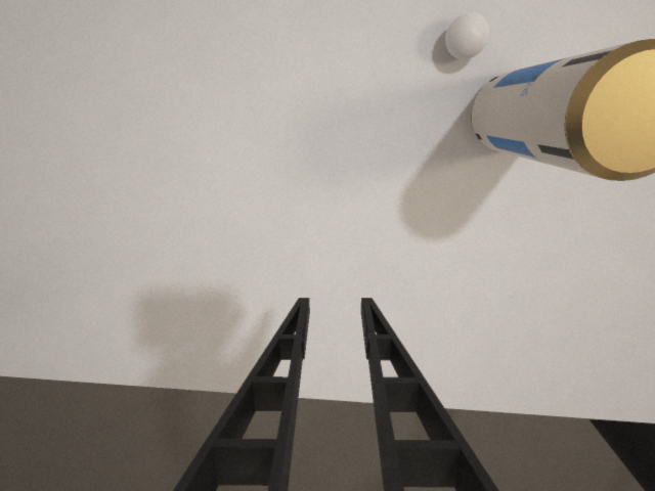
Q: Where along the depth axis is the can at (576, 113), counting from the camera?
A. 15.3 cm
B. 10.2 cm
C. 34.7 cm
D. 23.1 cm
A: A
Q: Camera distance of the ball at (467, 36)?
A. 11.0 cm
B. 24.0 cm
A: B
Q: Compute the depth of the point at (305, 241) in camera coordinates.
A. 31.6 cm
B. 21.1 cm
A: A
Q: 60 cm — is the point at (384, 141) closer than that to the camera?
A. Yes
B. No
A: A
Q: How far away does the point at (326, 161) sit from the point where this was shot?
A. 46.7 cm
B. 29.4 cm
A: B
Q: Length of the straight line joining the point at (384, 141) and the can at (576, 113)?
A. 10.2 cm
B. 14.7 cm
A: B
